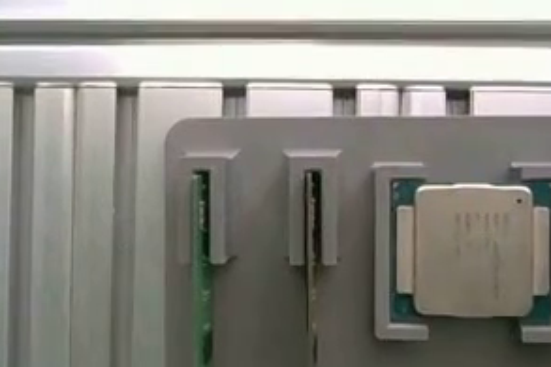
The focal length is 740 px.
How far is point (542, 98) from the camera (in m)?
0.260
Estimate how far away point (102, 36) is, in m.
0.280
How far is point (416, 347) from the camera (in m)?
0.255
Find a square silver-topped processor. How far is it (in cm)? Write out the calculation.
Position in the image: (474, 232)
Edge pixels: (473, 185), (473, 317)
Size in pixels = 317 - 185 = 132 px
Actual size: about 4.3 cm
Depth = focal length * actual size / size in pixels = 740 * 4.3 / 132 = 24.1 cm
